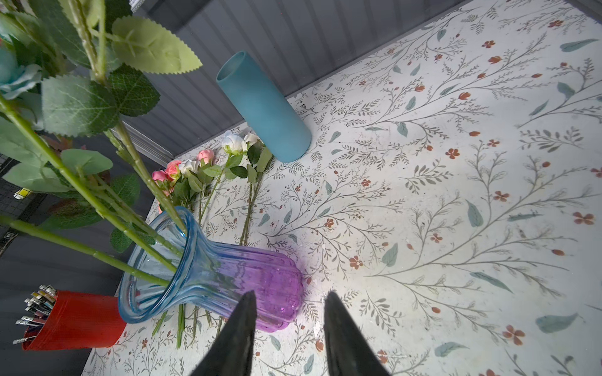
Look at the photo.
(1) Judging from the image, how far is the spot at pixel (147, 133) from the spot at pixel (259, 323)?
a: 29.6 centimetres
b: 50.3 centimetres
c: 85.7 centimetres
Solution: c: 85.7 centimetres
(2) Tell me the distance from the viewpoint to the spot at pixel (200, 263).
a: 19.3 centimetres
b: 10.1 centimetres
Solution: a: 19.3 centimetres
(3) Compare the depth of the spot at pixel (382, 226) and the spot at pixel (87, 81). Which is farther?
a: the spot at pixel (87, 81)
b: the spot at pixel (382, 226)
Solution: b: the spot at pixel (382, 226)
